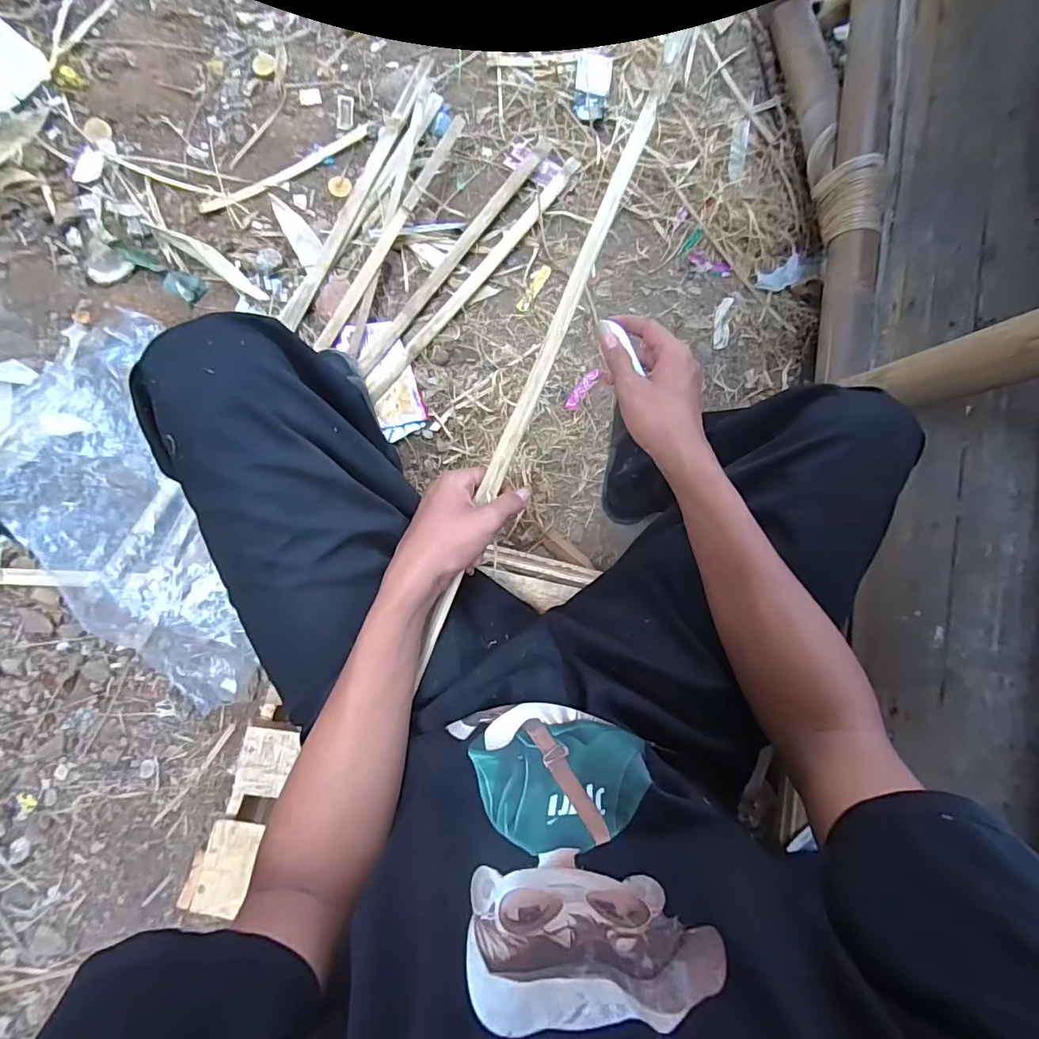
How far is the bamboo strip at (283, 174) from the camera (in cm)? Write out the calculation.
Edges: (201, 214), (368, 132)
Physical span ≈ 30.9 cm
Span in pixels = √((368 - 201)² + (214 - 132)²) = 186 px
Focal length ≈ 500 px
Depth = focal length × physical span / span in pixels = 500 × 30.9 / 186 = 83.1 cm
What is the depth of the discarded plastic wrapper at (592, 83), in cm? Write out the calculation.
Edges: (596, 52), (588, 124)
Physical span ≈ 12.8 cm
Span in pixels = √((596 - 588)² + (124 - 52)²) = 72 px
Depth = focal length × physical span / span in pixels = 500 × 12.8 / 72 = 88.9 cm
